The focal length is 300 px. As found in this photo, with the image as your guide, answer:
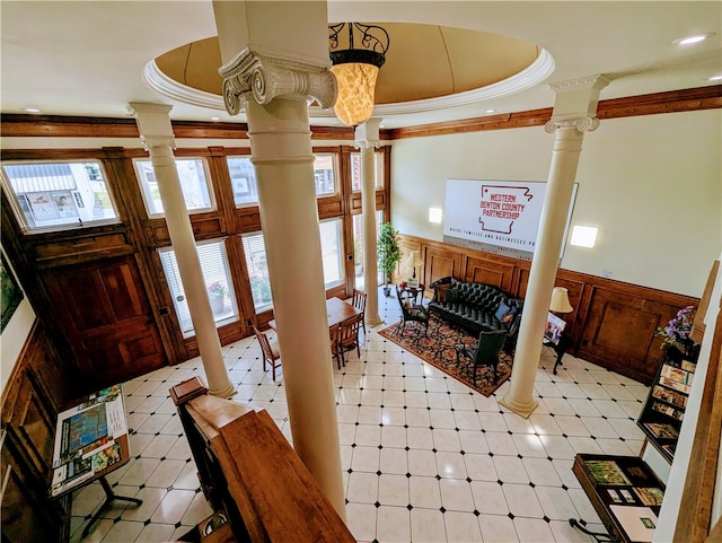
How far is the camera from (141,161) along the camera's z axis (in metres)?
4.38

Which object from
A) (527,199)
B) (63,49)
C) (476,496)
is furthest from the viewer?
(527,199)

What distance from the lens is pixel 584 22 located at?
1.59m

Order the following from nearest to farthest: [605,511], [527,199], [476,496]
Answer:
[605,511] < [476,496] < [527,199]

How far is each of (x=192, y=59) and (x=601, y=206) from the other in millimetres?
5458

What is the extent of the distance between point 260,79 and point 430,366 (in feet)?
15.6

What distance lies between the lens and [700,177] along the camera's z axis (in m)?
3.61

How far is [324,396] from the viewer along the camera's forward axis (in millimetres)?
1694

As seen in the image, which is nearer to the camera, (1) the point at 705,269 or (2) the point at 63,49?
(2) the point at 63,49

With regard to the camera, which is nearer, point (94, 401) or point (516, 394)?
point (94, 401)

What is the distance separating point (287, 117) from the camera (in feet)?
4.04

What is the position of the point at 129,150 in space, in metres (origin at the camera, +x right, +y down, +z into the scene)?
(-3.24, -1.69, 4.19)

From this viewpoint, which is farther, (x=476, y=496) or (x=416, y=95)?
(x=416, y=95)

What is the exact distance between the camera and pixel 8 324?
3.04 metres

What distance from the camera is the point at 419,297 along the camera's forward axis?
7.42 metres

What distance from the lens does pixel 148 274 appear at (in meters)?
4.64

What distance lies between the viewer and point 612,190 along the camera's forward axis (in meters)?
4.26

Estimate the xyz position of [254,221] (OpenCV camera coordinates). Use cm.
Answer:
(-197, -92, 554)

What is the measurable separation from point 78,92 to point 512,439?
5671 mm

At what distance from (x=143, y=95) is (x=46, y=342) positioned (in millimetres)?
3503

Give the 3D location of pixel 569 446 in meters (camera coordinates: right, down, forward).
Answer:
(2.45, 2.06, 3.53)

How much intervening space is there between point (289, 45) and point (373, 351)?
489 centimetres

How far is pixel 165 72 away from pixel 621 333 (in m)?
6.62
